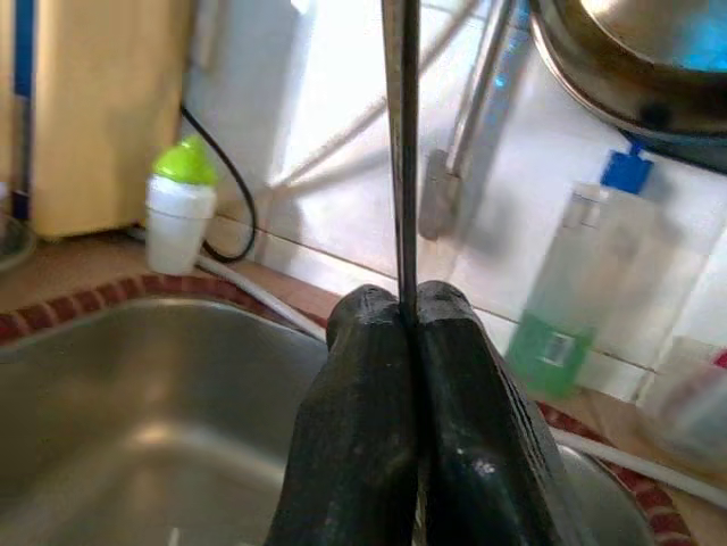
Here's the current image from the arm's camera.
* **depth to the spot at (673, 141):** 33.1 cm
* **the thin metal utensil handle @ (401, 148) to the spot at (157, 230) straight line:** 35.1 cm
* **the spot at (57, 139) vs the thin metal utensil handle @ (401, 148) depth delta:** 25.6 cm
